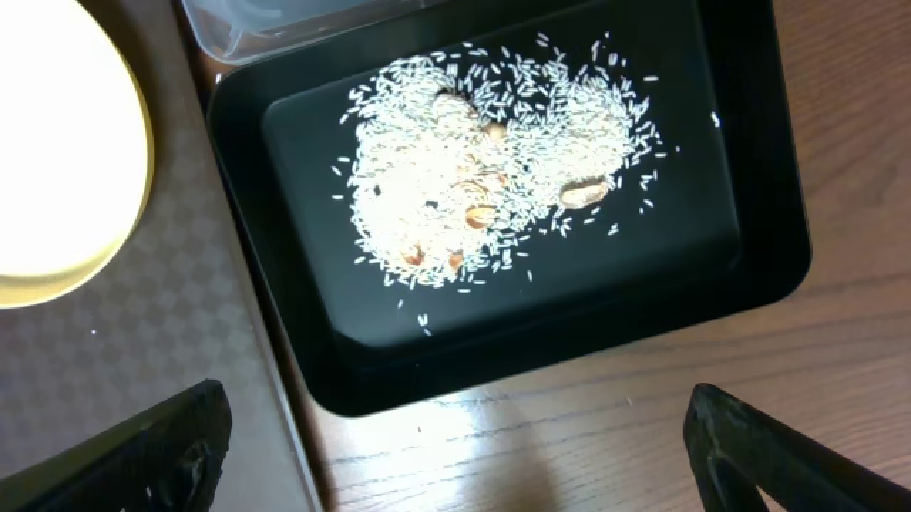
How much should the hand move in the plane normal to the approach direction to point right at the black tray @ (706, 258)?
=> right: 15.0 centimeters / down: 4.4 centimeters
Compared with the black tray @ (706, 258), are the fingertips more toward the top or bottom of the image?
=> bottom
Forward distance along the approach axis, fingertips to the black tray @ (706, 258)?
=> 17.6 centimeters
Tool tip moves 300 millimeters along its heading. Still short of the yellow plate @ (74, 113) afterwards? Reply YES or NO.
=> NO
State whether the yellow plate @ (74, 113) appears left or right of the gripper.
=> left
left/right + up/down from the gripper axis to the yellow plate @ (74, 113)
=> left: 21.1 centimeters / up: 3.7 centimeters
